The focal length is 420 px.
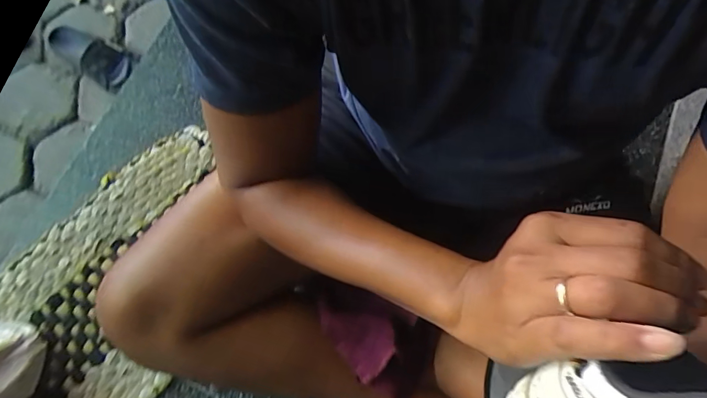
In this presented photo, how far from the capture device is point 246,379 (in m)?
0.466

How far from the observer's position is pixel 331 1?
0.261m

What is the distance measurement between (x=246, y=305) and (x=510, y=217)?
31.0 centimetres

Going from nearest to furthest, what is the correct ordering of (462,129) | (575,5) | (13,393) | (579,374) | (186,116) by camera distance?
(579,374) → (575,5) → (462,129) → (13,393) → (186,116)

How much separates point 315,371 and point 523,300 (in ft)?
1.159

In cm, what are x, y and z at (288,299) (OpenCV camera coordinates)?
(-7.7, 11.8, 49.7)

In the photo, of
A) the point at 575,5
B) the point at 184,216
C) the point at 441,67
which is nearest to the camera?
the point at 575,5

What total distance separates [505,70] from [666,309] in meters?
0.179

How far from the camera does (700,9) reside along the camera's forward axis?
0.678 ft

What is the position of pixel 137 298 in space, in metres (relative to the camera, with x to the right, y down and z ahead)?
(-0.209, 0.096, 0.408)

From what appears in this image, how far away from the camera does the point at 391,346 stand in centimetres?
46.4

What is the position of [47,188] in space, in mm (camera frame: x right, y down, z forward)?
(-640, -21, 882)

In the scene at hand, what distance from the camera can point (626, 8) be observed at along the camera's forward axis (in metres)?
0.224

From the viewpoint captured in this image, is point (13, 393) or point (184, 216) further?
point (13, 393)

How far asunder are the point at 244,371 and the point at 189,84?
66.0 centimetres

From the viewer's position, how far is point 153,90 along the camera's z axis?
89.3 cm

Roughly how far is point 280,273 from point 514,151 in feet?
0.944

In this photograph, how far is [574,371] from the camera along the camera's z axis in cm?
18.9

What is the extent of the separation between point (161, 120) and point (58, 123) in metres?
0.319

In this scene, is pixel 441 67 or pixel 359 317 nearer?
pixel 441 67

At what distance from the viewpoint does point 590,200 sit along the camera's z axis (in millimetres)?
469

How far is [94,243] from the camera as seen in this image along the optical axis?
2.600 feet

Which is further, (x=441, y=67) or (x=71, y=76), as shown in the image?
(x=71, y=76)
